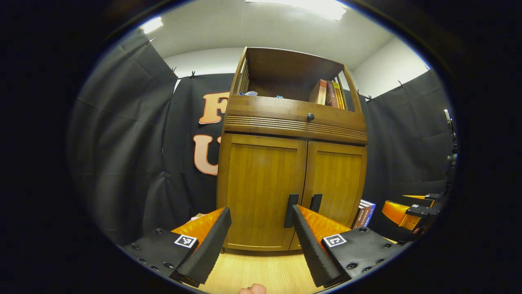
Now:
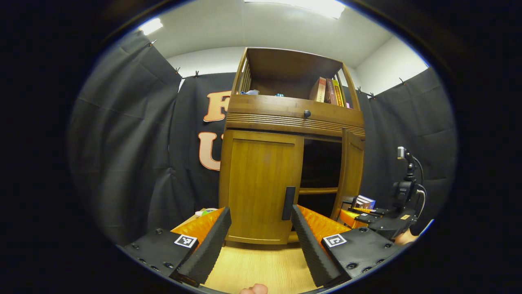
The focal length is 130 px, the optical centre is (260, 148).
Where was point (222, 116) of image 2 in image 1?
[219, 118]
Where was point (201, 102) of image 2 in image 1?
[197, 104]
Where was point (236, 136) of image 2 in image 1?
[235, 140]
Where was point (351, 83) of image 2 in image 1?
[352, 85]
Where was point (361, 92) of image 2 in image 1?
[359, 95]
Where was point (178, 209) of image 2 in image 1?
[173, 215]
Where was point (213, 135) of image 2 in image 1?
[209, 138]
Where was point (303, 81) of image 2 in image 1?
[302, 83]
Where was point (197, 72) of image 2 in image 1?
[193, 73]
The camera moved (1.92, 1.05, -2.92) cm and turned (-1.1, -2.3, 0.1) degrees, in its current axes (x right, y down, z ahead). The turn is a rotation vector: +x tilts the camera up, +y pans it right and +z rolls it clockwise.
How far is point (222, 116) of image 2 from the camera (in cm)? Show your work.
Same point in image 1: (219, 118)
Lens distortion: too large to triangulate
Depth by eye ≈ 96.2 cm
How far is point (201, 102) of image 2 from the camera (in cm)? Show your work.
Same point in image 1: (197, 104)
Lens distortion: too large to triangulate
Depth by eye ≈ 99.9 cm
